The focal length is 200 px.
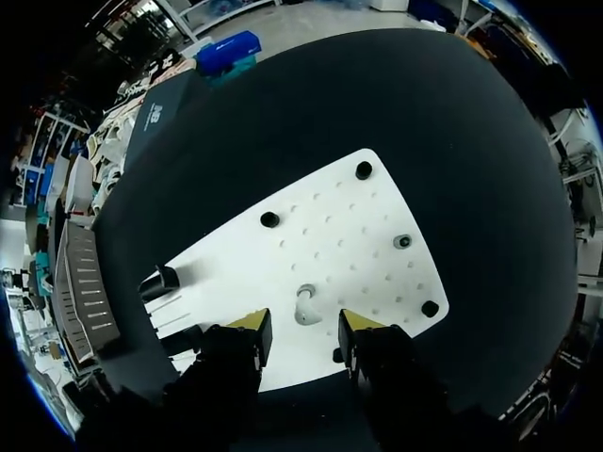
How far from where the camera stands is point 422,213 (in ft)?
0.471

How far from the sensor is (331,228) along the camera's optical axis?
14.7cm

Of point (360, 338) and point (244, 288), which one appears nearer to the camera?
point (360, 338)

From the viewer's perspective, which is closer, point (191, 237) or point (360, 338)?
point (360, 338)

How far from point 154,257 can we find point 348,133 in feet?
0.813

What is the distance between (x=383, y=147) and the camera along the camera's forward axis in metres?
0.151

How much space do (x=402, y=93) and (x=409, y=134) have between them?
5.6 centimetres

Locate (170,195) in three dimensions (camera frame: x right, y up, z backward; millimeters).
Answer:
(-154, 47, -184)

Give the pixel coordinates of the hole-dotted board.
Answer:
[350,234]

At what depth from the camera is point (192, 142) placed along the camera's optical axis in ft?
0.604

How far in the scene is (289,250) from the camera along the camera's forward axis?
15.1cm

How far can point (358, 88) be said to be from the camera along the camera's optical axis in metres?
0.158

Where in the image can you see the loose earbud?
(305, 307)

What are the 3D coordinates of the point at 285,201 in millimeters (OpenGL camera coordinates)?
(-16, 28, -154)

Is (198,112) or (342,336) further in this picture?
(198,112)

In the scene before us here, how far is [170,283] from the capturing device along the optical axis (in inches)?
5.62

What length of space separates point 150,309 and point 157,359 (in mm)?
88

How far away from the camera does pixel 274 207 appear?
15.5cm

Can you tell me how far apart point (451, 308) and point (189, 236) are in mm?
258
